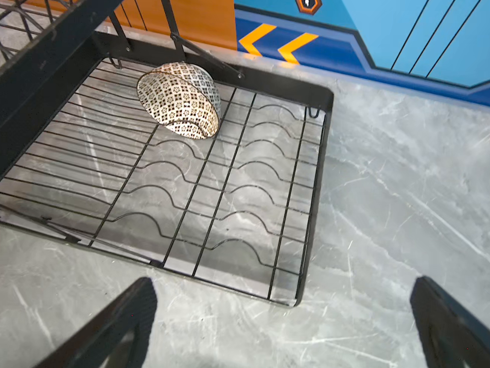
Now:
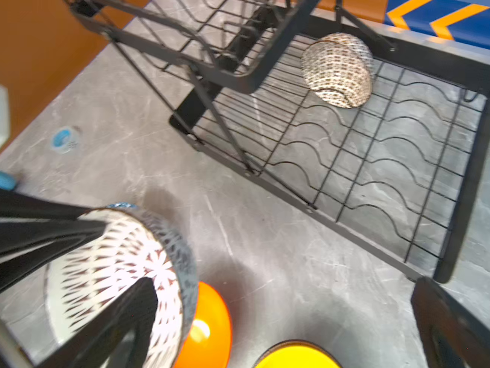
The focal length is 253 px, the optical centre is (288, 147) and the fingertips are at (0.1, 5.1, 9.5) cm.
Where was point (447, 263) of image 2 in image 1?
[303, 278]
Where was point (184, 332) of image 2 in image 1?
out of view
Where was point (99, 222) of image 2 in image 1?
out of view
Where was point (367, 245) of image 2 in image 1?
[227, 288]
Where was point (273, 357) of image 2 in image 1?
out of view
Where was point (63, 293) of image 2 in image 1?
out of view
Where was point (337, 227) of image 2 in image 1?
[193, 278]
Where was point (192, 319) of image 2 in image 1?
out of view
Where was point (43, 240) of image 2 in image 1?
out of view
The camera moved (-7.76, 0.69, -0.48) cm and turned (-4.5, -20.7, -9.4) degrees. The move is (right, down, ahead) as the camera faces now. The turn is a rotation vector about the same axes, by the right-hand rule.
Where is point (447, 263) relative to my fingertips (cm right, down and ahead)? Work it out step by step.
Match in image 1: (303, 278)
Lens distortion: small
Corrected for the turn = (303, 278) rotated by (4.5, 20.7, 9.4) degrees = (376, 271)
Shift in x = 376 − 447 = -71 px
Pixels from centre = 376 − 288 = 88 px
Depth = (focal length × move right − pixels from centre × move ahead) / shift = (253 × (-7.76) − 88 × (-0.48)) / (-71) = (-1963.28 − (-42.24)) / (-71) = -1921.04 / (-71) = 27.1 cm
Right of the camera ≈ 17.1 cm
Down from the camera ≈ 11.5 cm
From the fingertips = (right, down, depth) − fingertips = (17.1, 11.5, 27.1) − (0.1, 5.1, 9.5) = (17.0, 6.4, 17.6) cm
Would the fingertips close on that exact spot? no
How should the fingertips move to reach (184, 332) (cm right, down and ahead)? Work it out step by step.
Match in image 1: out of view, so can't triangulate
Depth by eye ≈ 15.4 cm
Right of the camera ≈ -6.3 cm
Down from the camera ≈ 10.5 cm
From the fingertips = (right, down, depth) − fingertips = (-6.3, 10.5, 15.4) − (0.1, 5.1, 9.5) = (-6.4, 5.4, 5.9) cm
Would the fingertips close on that exact spot? no
